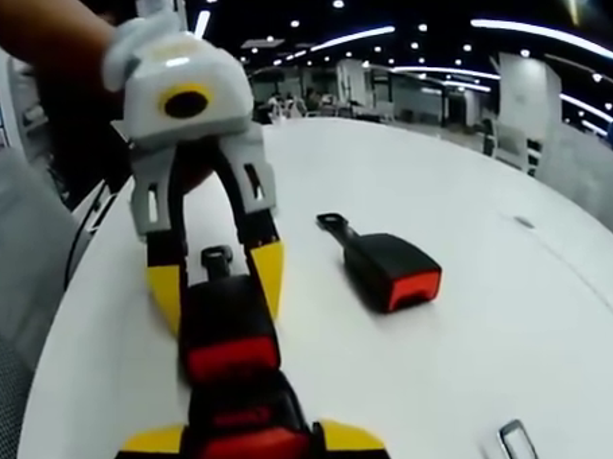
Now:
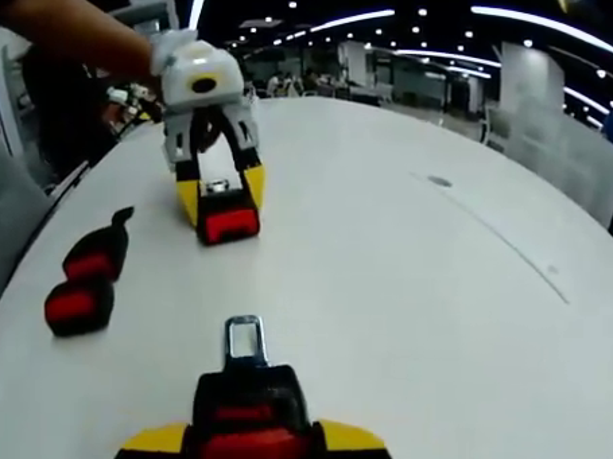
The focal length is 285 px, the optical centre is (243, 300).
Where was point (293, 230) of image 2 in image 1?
[458, 287]
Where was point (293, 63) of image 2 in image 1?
[292, 84]
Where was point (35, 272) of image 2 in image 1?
[89, 337]
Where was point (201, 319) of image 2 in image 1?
[441, 423]
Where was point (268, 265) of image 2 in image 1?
[466, 336]
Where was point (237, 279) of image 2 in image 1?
[449, 359]
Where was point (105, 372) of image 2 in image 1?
out of view
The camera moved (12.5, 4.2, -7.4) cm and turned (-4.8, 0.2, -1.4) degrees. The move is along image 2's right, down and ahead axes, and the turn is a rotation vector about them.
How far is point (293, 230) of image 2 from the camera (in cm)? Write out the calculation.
In image 1: (458, 287)
Lens distortion: too large to triangulate
Estimated depth: about 25.2 cm
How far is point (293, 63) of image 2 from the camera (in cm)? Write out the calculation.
In image 1: (292, 84)
Lens distortion: too large to triangulate
Estimated depth: about 439.4 cm
